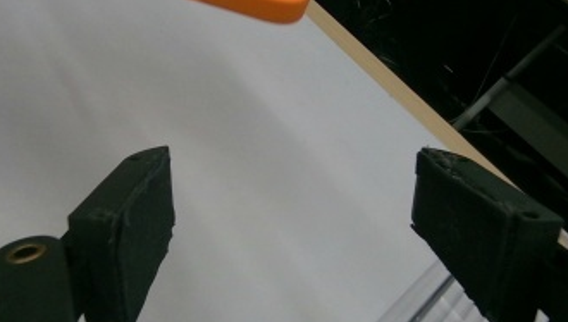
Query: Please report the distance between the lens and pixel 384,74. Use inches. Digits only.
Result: 21.1
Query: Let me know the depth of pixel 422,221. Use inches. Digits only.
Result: 4.0
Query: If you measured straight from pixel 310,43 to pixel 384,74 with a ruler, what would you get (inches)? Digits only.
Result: 5.3
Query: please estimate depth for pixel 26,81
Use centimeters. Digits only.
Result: 25.2
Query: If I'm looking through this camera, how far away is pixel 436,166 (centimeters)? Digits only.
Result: 9.4
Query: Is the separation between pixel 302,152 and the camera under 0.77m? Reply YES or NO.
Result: YES.
